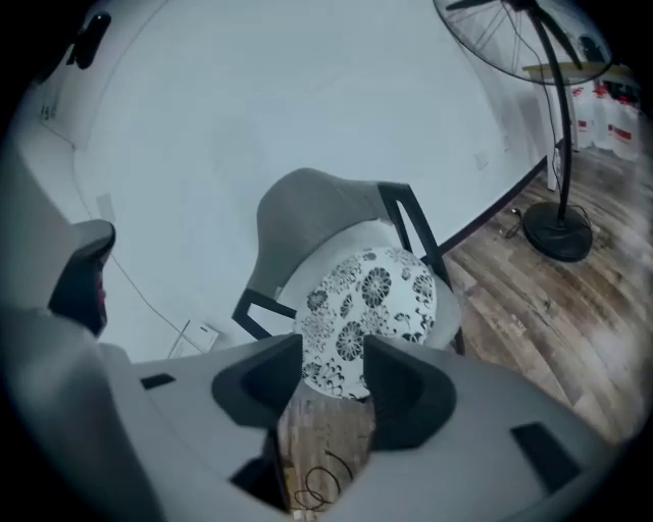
The camera sees pixel column 212, row 280 at a depth of 29.4 in.
The camera sees pixel column 218, row 163 at a depth of 18.2 in.
Along the camera's viewing axis, pixel column 231, row 228 is 24.0 in out.
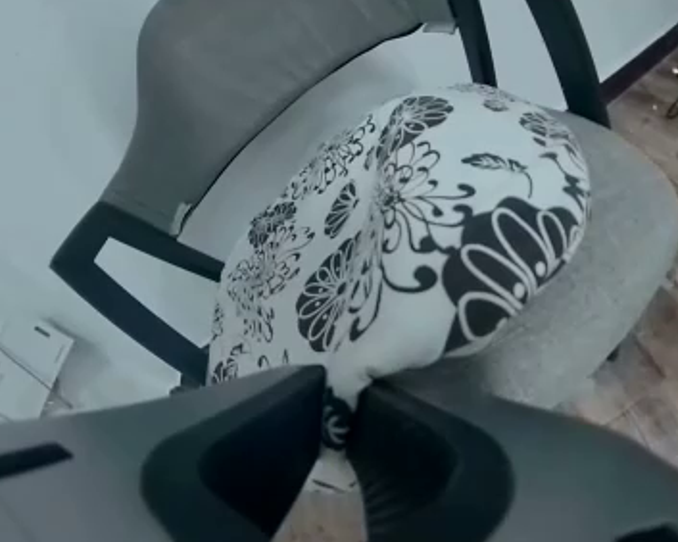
The camera sees pixel column 402, row 25 at a depth of 11.0 in.
The camera sees pixel column 356, row 72 at a depth of 18.3 in.
Along the camera's viewing axis, pixel column 590, row 116 is 6.9 in out.
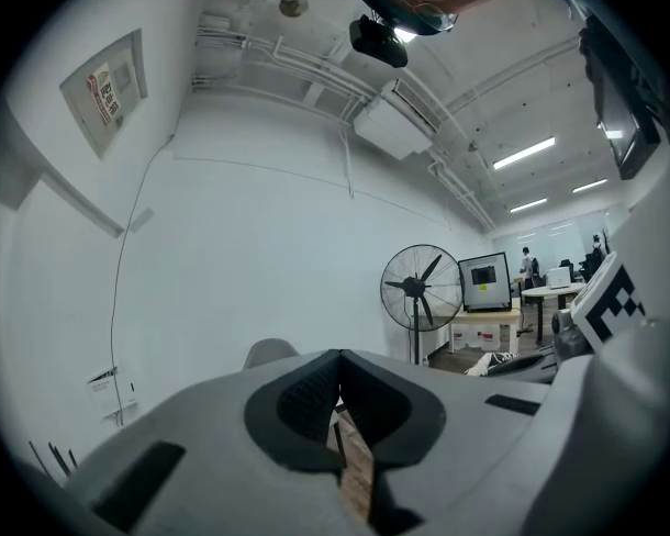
The camera sees pixel column 478, row 182 at a depth of 131.4 in.
The camera sees pixel column 456, row 140 at a depth of 90.1 in.
Along the camera's viewing axis, pixel column 427, row 205 is 114.4 in out.
